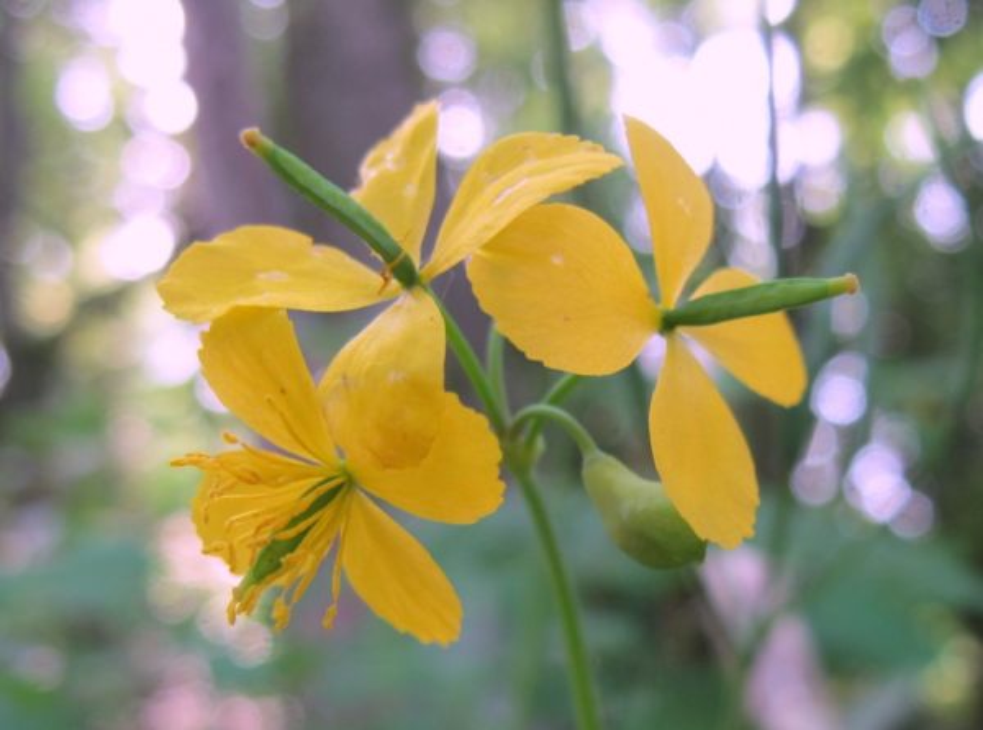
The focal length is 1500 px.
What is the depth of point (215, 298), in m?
0.09
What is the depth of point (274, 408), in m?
0.09
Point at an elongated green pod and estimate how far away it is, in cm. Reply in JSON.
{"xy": [639, 514], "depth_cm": 9.0}
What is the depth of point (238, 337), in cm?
9.1
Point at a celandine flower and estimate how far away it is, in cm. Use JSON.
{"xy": [397, 210], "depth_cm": 9.7}
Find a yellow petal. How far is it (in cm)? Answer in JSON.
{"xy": [266, 275], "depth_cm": 9.1}
